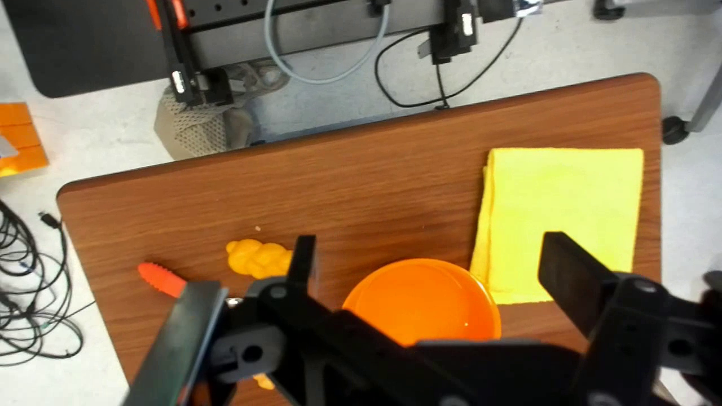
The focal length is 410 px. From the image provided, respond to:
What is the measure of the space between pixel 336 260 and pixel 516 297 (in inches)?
7.52

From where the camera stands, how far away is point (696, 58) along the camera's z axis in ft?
3.59

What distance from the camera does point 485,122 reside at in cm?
39.6

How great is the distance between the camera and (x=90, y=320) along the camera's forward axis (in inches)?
58.47

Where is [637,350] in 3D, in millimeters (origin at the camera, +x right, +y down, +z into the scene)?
(56, 30, 84)

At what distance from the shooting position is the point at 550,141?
0.40 metres

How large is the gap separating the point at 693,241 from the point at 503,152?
1212 millimetres

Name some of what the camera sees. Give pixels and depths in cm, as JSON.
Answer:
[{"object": "shallow bright-orange bowl", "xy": [423, 299], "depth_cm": 43.2}, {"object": "folded yellow cloth", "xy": [564, 209], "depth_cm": 40.3}, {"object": "deep-orange handle", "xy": [161, 279], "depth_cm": 41.6}]

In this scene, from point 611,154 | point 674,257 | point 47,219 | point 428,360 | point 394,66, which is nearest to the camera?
point 428,360

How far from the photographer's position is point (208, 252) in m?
0.43

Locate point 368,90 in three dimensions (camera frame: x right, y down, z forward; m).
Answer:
(0.018, -0.327, 1.185)

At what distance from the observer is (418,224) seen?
16.60 inches

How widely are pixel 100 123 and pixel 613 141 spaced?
54.67 inches

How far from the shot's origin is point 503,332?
1.488 feet

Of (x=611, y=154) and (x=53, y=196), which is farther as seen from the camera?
(x=53, y=196)

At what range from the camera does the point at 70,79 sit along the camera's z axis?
413 millimetres

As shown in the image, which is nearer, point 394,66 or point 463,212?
point 463,212

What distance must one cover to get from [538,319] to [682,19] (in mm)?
1071
